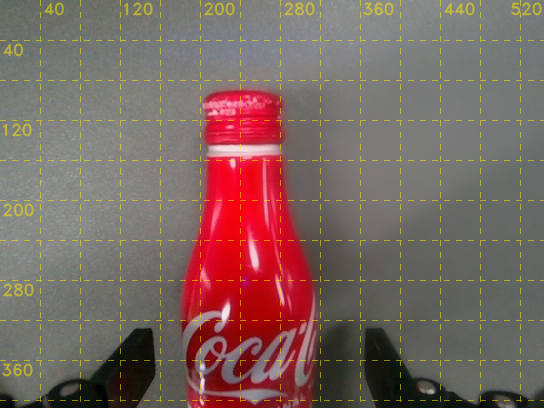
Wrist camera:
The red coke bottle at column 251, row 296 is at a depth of 11.3 cm.
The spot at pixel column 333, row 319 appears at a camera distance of 16.6 cm.
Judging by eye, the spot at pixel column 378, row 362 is 11.6 cm from the camera.
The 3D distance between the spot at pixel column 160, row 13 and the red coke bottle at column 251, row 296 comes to 11.8 cm.
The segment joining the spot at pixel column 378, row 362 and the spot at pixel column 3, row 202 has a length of 16.8 cm.
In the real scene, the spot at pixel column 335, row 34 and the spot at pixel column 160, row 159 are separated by 9.0 cm, point to point.
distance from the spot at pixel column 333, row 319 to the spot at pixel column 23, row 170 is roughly 15.3 cm
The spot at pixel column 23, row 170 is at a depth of 15.7 cm.
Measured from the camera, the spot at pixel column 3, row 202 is 15.9 cm away.
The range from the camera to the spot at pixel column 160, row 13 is 14.6 cm.
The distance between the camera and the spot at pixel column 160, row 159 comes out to 15.5 cm.
